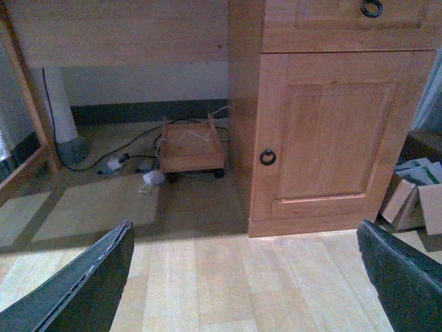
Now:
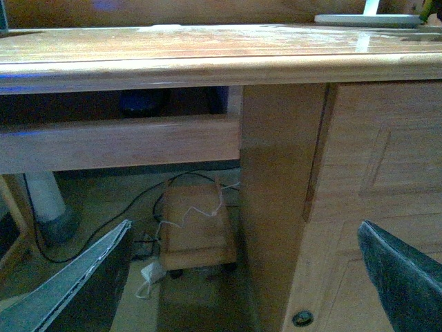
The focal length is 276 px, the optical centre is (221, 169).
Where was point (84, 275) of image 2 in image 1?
on the gripper
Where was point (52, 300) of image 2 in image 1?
on the gripper
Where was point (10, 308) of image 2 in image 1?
on the gripper
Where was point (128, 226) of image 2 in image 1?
on the gripper
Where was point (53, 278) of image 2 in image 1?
on the gripper
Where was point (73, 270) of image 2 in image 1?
on the gripper
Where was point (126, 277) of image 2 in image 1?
on the gripper
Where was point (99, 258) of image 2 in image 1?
on the gripper
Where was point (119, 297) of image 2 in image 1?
on the gripper
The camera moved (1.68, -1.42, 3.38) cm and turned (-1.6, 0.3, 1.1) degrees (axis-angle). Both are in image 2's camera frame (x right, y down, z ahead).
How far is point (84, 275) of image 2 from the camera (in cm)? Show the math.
Same point in image 1: it moves with the camera, so can't triangulate
Depth ≈ 7.1 cm
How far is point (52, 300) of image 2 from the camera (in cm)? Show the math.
Same point in image 1: it moves with the camera, so can't triangulate
Depth ≈ 6.3 cm
